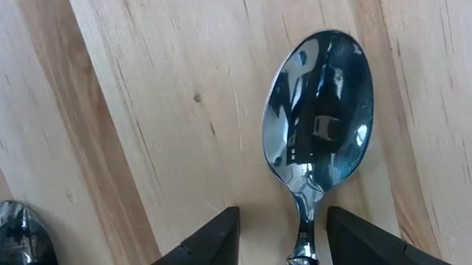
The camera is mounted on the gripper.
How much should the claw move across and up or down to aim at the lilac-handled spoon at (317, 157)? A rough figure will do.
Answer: 1 centimeter right, 3 centimeters up
